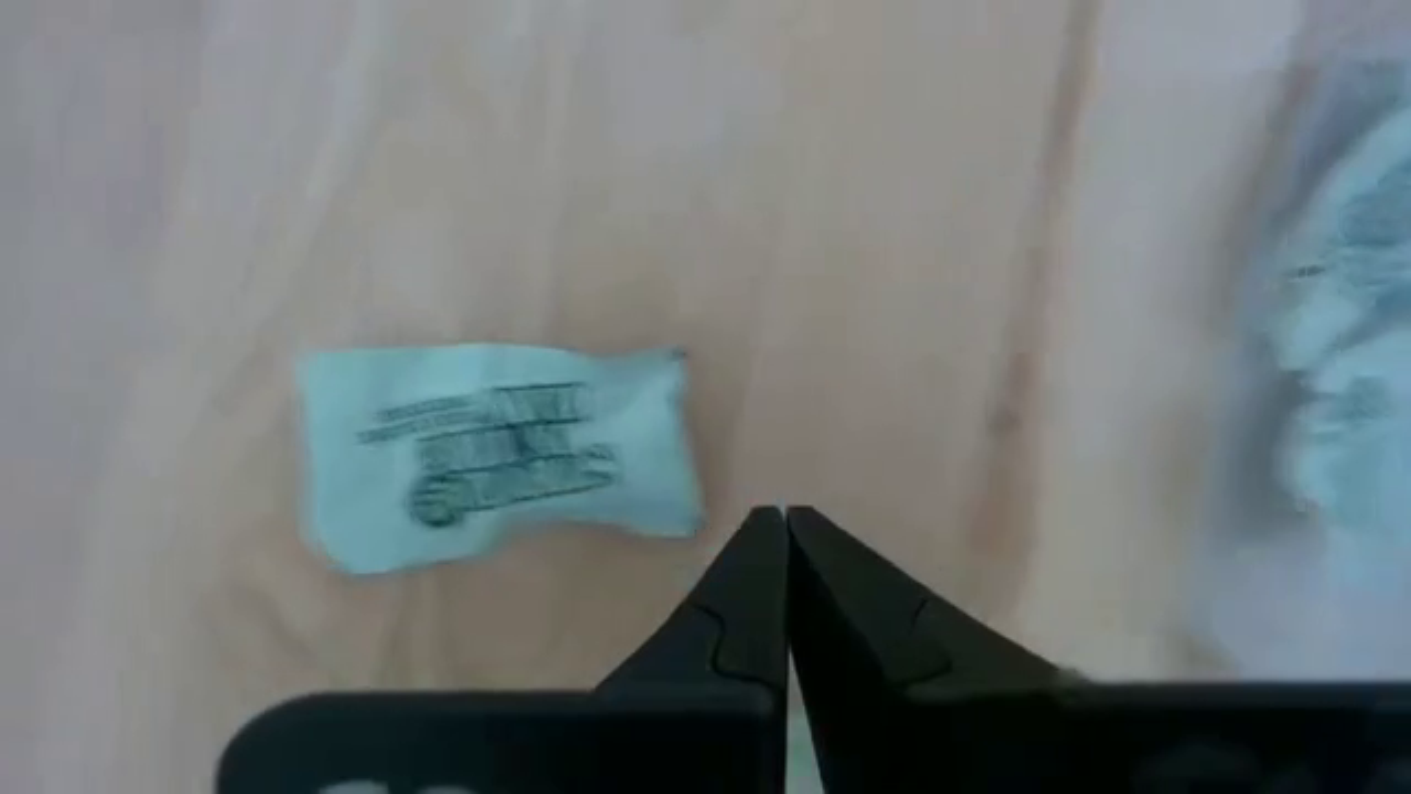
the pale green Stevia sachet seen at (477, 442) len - 6.2 cm
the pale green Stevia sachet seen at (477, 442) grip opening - 3.2 cm
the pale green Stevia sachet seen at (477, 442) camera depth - 11.7 cm
